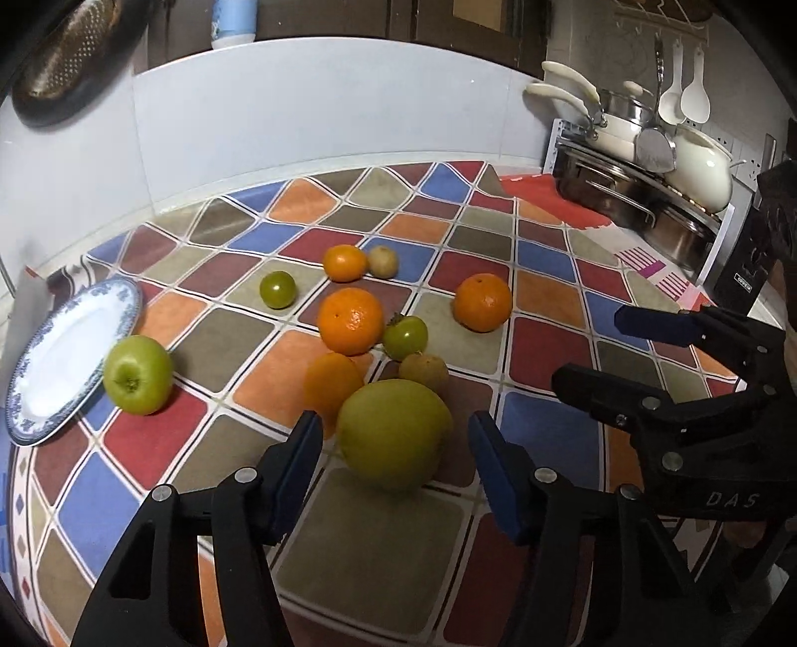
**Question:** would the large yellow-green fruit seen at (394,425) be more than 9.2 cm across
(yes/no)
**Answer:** no

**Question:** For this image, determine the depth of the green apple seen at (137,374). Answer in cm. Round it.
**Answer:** 13 cm

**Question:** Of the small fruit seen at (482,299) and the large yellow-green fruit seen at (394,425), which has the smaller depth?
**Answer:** the large yellow-green fruit

